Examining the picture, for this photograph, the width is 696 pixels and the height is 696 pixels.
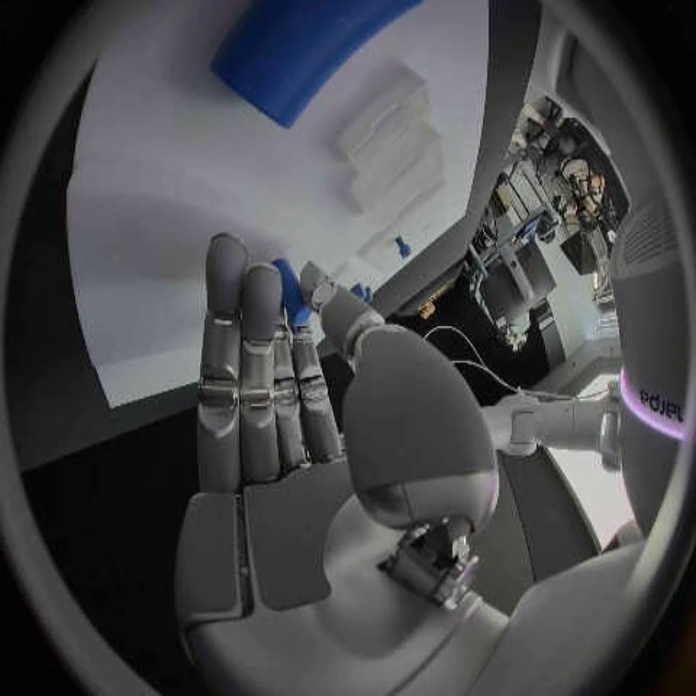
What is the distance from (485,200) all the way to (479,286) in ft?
3.32

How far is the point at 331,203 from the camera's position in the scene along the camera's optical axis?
0.408 ft

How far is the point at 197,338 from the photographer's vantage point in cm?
15.6

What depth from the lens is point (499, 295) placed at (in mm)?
1010

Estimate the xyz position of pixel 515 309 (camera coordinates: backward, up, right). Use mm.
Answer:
(-949, 193, 1114)

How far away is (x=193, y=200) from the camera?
0.07 metres

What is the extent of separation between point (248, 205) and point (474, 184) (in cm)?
29.3

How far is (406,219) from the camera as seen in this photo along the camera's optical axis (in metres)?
0.19

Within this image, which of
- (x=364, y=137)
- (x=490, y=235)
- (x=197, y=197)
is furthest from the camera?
(x=490, y=235)

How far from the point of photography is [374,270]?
10.37 inches

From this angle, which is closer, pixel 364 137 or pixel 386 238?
pixel 364 137

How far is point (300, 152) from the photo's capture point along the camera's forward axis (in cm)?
8.1

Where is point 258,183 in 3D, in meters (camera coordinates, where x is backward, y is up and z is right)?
(-0.083, 0.069, -0.044)

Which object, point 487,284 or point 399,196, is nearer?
point 399,196

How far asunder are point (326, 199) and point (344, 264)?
0.292ft

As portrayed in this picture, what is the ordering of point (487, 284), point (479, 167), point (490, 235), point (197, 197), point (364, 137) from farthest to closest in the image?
point (490, 235) > point (487, 284) > point (479, 167) > point (364, 137) > point (197, 197)

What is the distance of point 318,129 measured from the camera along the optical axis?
0.07m

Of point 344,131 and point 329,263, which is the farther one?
point 329,263

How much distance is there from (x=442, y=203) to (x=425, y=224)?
0.03m

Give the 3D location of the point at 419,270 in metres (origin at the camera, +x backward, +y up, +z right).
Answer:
(-0.441, 0.151, 0.190)

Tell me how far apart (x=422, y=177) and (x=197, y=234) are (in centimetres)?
17.8

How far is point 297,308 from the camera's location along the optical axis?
121 millimetres

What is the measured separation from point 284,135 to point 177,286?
0.10 m
